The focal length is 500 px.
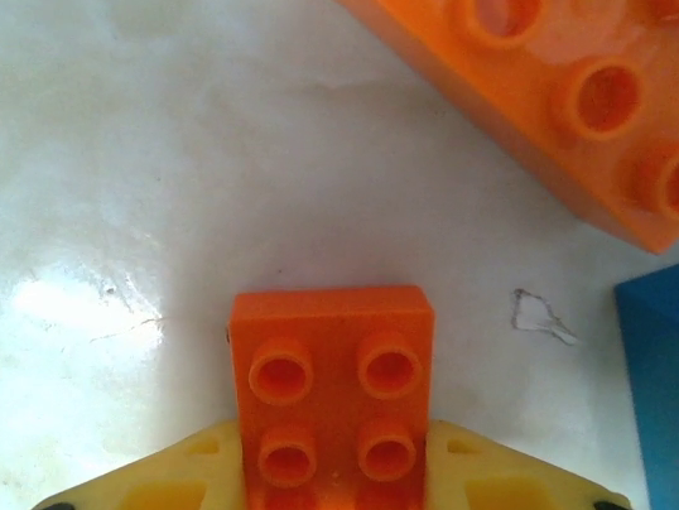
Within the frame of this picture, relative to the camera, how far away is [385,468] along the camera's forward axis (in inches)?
3.14

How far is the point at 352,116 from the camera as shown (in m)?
0.08

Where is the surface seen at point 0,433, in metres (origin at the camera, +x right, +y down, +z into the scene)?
(-0.064, 0.034, 0.090)

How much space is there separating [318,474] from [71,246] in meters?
0.06

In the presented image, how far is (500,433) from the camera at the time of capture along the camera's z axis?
3.89 inches

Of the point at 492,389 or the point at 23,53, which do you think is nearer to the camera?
the point at 23,53

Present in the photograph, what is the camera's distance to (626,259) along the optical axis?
0.09 m

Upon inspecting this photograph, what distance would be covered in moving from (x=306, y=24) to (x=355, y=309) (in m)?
0.04

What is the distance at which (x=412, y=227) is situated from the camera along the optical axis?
84 mm

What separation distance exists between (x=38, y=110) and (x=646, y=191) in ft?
0.28

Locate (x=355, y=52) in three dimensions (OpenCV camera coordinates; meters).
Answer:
(0.002, -0.030, 0.074)

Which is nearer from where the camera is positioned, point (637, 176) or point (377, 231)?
point (637, 176)

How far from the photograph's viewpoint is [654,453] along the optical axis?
97 mm

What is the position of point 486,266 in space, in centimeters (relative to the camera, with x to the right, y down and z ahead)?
(2.6, 0.2, 8.7)

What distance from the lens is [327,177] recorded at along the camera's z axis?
80 millimetres

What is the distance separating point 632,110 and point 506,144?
0.02 m

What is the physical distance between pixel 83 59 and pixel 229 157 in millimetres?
25

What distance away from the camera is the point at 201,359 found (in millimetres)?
88

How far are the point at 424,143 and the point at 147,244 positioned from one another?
4.8 cm

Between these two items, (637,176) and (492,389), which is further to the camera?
(492,389)

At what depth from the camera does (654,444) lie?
0.316 feet
